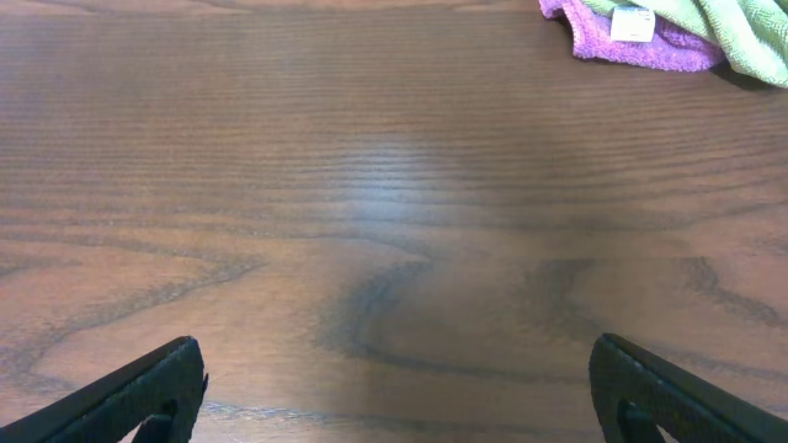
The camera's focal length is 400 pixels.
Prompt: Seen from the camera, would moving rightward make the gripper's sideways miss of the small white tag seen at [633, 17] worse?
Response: no

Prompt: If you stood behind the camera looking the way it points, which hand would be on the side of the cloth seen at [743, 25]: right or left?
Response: right

